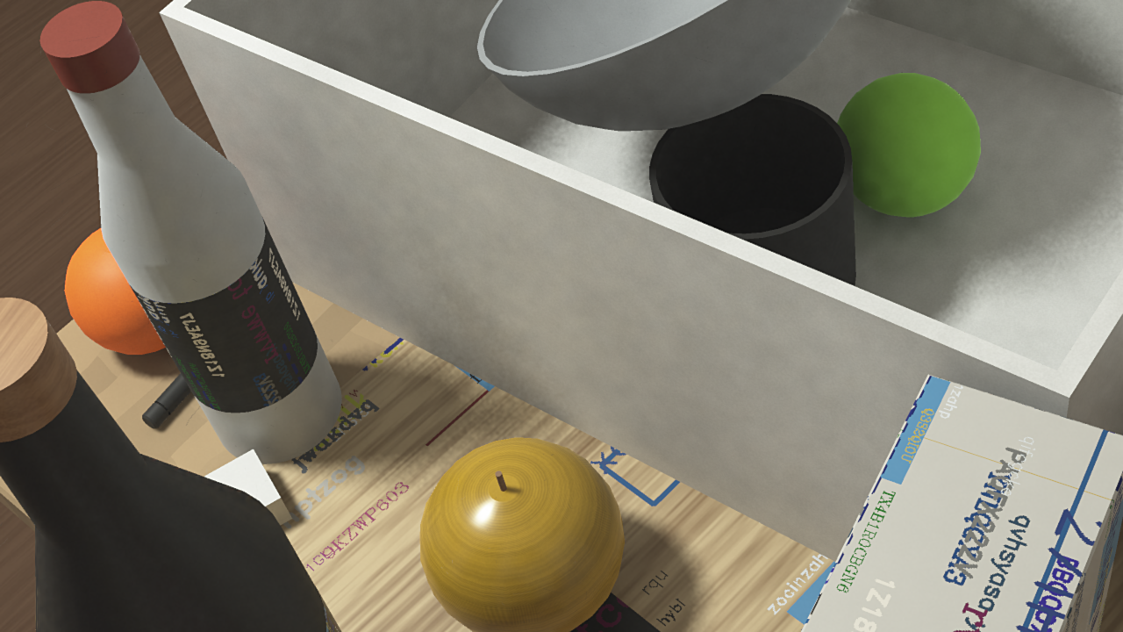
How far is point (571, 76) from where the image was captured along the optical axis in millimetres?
625

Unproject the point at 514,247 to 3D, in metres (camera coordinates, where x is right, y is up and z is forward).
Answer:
(-0.018, 0.027, 0.607)

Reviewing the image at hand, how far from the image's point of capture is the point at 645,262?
554mm

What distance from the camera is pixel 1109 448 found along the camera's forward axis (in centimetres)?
44.8

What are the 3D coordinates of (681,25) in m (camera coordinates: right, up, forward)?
(0.046, 0.111, 0.598)

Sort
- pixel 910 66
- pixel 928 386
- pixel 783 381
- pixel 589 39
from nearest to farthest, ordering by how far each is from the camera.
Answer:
1. pixel 928 386
2. pixel 783 381
3. pixel 589 39
4. pixel 910 66

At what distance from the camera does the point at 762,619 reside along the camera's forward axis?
620 millimetres

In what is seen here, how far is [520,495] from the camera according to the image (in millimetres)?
587

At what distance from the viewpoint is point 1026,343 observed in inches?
26.71

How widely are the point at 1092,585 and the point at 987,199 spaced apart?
0.311 meters

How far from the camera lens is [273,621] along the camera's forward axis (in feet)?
1.433

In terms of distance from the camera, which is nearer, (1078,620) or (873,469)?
(1078,620)

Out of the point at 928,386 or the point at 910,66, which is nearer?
the point at 928,386

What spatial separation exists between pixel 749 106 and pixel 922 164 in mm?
80

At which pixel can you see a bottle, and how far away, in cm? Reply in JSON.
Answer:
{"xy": [195, 248], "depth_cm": 60.3}

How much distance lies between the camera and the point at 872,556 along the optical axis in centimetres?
43.9

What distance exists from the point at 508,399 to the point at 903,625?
312 mm

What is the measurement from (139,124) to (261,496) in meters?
0.183
